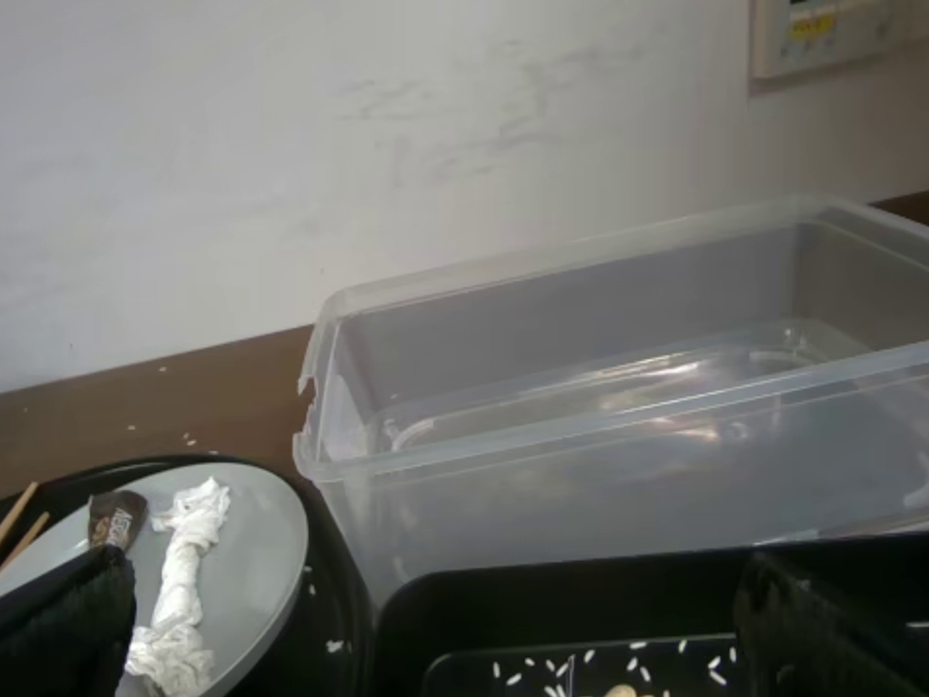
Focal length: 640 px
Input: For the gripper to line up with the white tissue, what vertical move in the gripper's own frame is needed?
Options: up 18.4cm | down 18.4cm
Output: down 18.4cm
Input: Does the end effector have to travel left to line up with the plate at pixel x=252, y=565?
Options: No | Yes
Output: Yes
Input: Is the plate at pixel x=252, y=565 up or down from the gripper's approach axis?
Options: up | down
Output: down
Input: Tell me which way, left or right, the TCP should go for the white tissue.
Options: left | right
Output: left
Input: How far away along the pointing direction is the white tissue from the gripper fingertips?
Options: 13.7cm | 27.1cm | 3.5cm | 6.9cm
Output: 13.7cm
